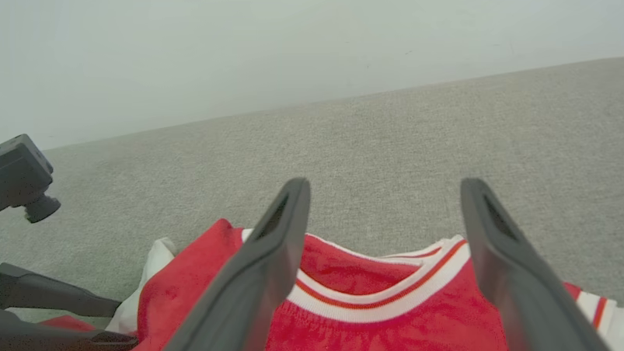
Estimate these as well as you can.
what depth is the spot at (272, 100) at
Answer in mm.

Close to 701 millimeters.

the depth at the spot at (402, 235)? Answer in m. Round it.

The depth is 0.26 meters.

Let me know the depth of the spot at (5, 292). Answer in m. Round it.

0.25 meters or so.

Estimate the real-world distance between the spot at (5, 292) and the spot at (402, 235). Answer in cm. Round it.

My estimate is 24 centimeters.

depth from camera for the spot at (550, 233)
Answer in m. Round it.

Around 0.22 meters.

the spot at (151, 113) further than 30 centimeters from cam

yes

